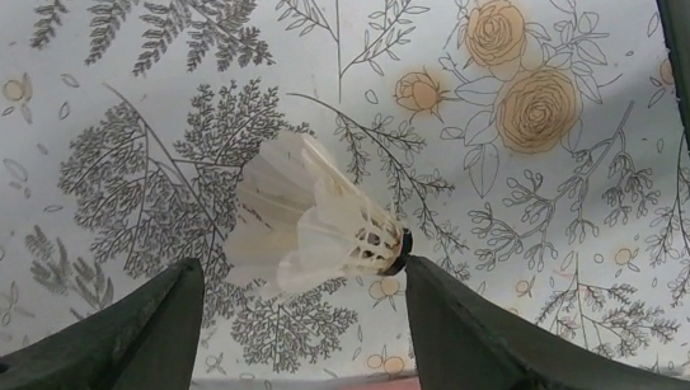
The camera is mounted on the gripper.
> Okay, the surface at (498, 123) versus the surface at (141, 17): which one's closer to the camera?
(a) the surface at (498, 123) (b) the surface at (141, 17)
b
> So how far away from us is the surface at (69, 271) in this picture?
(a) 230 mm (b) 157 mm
a
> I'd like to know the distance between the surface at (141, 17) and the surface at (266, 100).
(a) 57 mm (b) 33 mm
a
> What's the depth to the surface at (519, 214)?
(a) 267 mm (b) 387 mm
a
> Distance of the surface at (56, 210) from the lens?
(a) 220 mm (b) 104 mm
a
